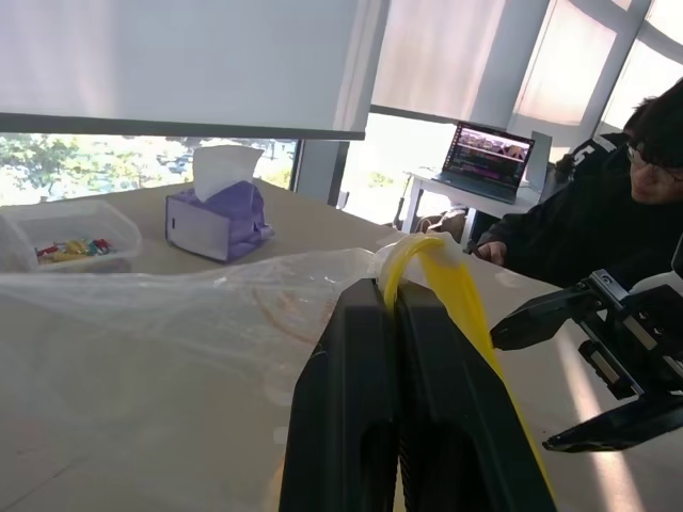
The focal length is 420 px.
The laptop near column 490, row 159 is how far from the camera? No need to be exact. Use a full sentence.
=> The camera is separated from the laptop near column 490, row 159 by 62 in.
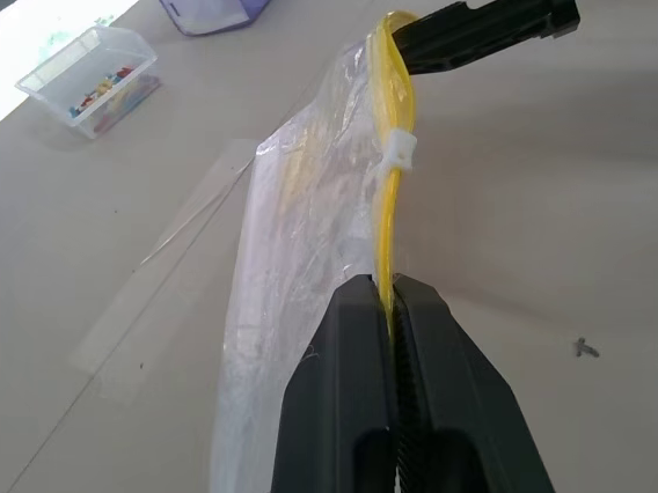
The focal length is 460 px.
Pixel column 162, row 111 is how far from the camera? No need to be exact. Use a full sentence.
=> The camera is separated from pixel column 162, row 111 by 15 in.
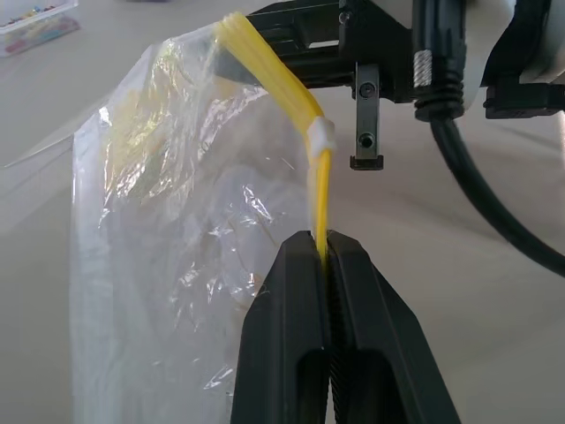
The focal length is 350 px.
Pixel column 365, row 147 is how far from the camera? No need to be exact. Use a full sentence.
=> The camera is separated from pixel column 365, row 147 by 5 in.
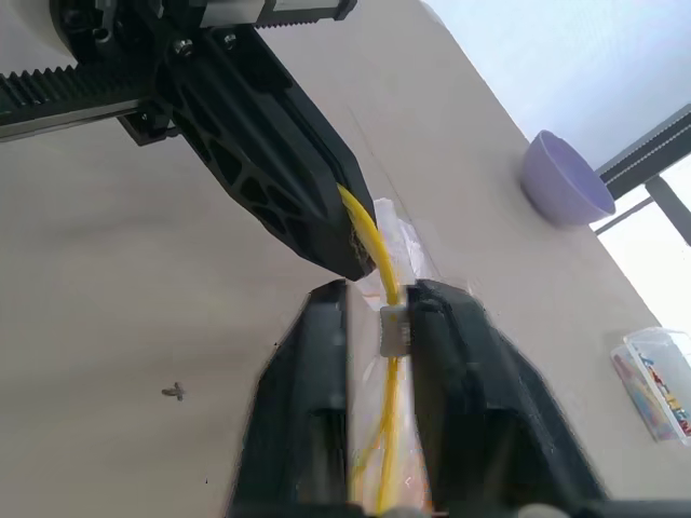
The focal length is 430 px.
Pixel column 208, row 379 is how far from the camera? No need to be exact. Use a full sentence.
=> The camera is separated from pixel column 208, row 379 by 7 in.
